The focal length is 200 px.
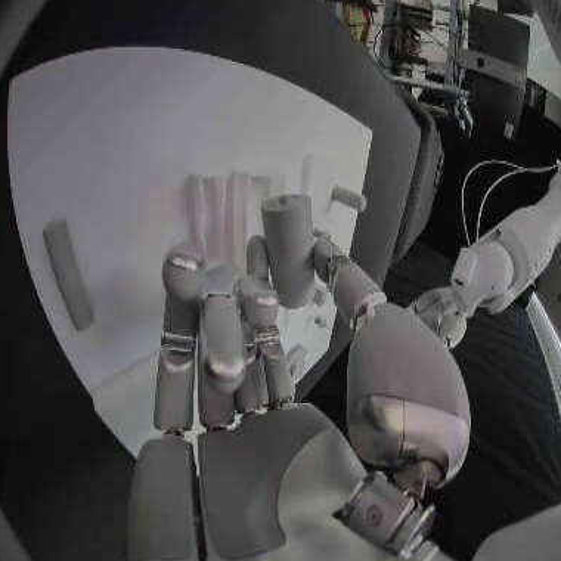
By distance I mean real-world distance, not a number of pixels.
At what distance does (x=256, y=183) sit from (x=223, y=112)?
55 millimetres

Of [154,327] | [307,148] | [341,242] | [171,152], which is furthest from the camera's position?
[341,242]

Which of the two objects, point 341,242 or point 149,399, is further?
point 341,242

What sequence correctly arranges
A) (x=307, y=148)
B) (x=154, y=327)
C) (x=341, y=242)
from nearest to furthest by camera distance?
(x=154, y=327), (x=307, y=148), (x=341, y=242)

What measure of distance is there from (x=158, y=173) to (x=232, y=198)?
58mm

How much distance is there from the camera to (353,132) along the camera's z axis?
0.237 m

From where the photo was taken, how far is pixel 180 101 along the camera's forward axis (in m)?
0.099

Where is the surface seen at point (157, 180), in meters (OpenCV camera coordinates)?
(-0.080, -0.051, 0.109)

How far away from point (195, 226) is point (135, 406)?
0.483 ft

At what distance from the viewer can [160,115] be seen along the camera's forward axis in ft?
0.309

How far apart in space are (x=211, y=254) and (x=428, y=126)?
107.1 centimetres

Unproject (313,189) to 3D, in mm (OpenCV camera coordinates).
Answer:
(37, -83, 214)

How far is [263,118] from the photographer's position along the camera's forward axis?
0.473 ft

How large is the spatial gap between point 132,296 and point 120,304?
0.034ft

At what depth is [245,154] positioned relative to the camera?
5.76 inches

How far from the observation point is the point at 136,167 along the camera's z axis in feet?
0.317

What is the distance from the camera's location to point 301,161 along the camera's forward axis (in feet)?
0.624

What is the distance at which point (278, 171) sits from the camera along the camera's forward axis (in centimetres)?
17.5

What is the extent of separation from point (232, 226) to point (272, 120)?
81 mm

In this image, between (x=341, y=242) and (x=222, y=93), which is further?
(x=341, y=242)

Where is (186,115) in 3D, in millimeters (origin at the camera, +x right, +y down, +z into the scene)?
(-62, -85, 106)

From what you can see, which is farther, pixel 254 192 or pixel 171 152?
pixel 254 192

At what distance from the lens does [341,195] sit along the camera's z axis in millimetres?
229
